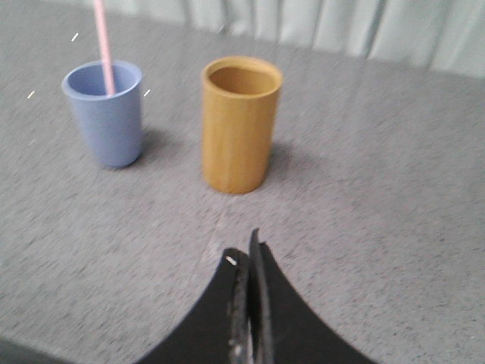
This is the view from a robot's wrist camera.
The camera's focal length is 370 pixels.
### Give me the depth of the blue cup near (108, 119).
39.7 centimetres

